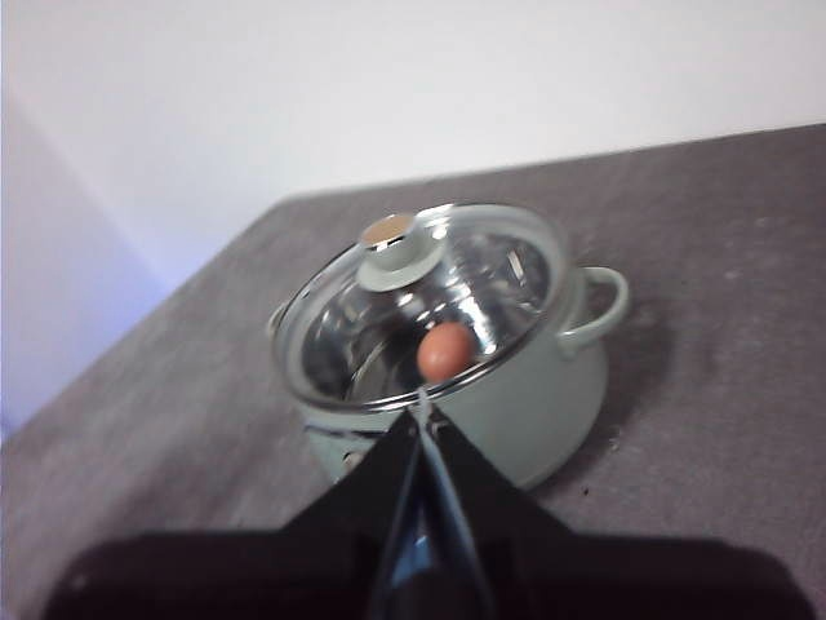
> lateral offset of the egg @ 448,350 from the gripper fingers?
a. right: 2.1 centimeters
b. left: 2.1 centimeters
a.
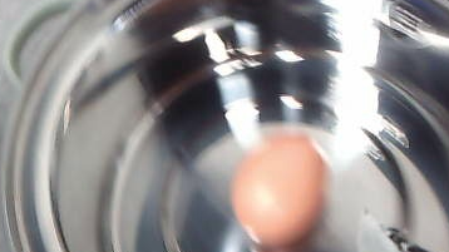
> lateral offset of the egg from the gripper fingers?
a. left: 5.2 centimeters
b. right: 5.2 centimeters
b.
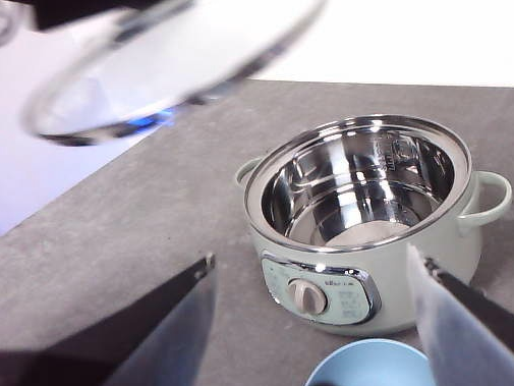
> lateral offset of the plate @ 390,374 from the gripper fingers?
a. left: 6.6 centimeters
b. right: 6.6 centimeters
b.
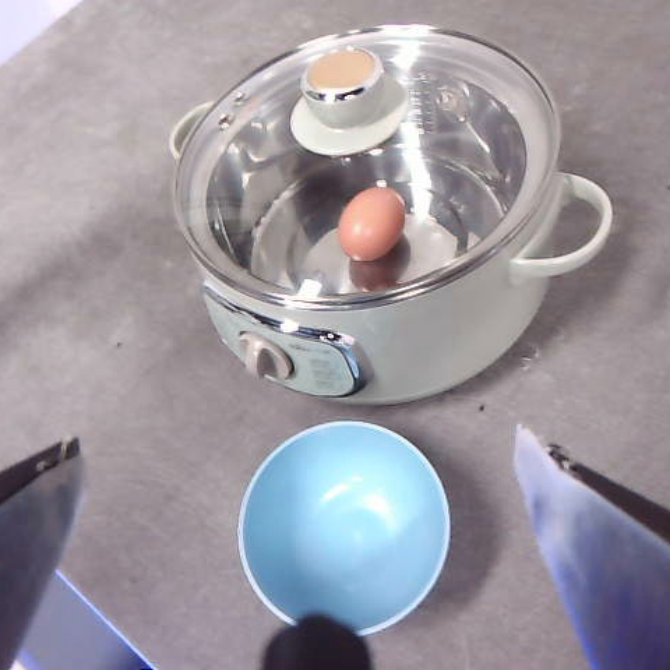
> lateral offset of the egg @ 373,222 from the gripper fingers?
a. right: 4.6 centimeters
b. left: 4.6 centimeters
a.
